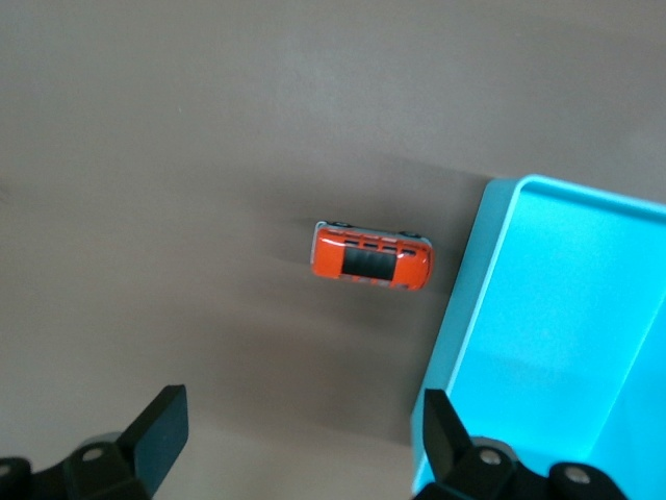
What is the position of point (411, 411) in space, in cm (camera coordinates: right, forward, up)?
(9.1, 48.0, -19.2)

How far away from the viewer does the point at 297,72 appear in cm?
39.1

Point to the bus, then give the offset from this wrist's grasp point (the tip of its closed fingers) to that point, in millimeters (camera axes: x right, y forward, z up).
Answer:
(373,258), offset (45, 205, 53)

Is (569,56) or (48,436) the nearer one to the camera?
(569,56)

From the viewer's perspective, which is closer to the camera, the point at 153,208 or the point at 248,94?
the point at 248,94

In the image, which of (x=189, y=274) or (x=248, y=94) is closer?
(x=248, y=94)

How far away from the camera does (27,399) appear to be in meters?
0.503

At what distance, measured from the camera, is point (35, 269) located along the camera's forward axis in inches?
18.01

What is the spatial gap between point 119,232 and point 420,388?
0.385 m

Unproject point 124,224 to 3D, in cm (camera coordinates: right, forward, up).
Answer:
(-23.2, 43.9, 3.0)

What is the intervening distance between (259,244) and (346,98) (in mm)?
175

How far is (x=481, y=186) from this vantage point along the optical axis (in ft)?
1.346

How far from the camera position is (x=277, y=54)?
1.273ft

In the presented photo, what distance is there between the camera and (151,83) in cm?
40.1

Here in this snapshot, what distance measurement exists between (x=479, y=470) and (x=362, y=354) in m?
0.371

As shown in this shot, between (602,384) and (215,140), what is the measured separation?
0.503 meters

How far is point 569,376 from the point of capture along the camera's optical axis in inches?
17.83

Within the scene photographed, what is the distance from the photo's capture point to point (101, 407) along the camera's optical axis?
50.1cm
